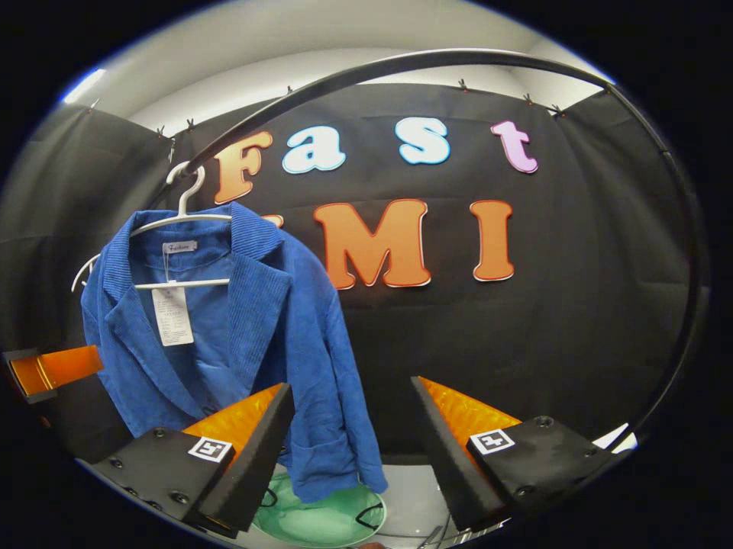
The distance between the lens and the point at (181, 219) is 27cm.
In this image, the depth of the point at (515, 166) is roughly 77cm.
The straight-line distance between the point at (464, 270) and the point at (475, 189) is 34cm.
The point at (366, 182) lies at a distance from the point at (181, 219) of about 69cm.
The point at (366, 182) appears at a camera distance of 84cm.
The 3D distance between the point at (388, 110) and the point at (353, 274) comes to 80cm.
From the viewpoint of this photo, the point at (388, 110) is 82cm away.
